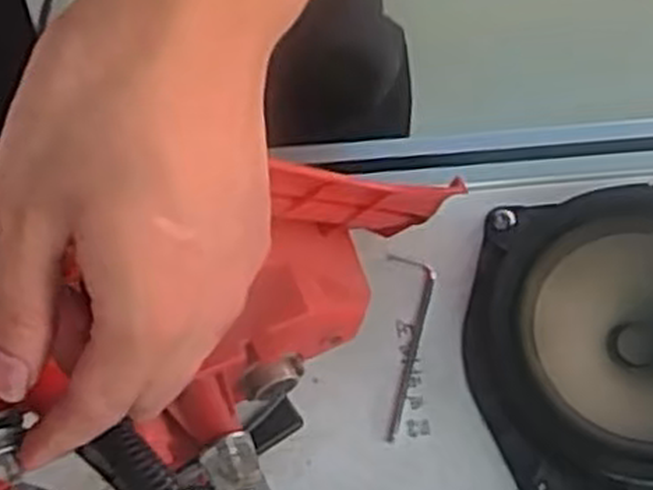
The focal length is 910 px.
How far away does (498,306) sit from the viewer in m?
0.469

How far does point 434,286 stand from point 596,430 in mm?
120

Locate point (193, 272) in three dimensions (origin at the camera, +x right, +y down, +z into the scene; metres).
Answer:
(-0.034, 0.008, 0.237)

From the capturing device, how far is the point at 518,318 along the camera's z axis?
46.5cm

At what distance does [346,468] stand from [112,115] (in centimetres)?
27.6

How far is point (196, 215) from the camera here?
0.777 feet

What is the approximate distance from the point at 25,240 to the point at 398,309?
0.292 metres

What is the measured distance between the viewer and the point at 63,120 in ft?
0.754

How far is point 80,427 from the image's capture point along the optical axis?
0.258 meters

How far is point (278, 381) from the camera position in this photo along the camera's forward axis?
43.0 centimetres

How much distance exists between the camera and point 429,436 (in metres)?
0.461

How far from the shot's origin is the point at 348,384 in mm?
479

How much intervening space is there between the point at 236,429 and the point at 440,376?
5.01 inches

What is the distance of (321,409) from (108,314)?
0.828ft

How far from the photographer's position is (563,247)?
19.08 inches

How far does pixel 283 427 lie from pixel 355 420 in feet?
0.123

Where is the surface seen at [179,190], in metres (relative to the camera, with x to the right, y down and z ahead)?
(-0.037, -0.013, 0.233)

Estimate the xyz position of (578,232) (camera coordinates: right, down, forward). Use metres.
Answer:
(0.135, -0.006, 0.488)
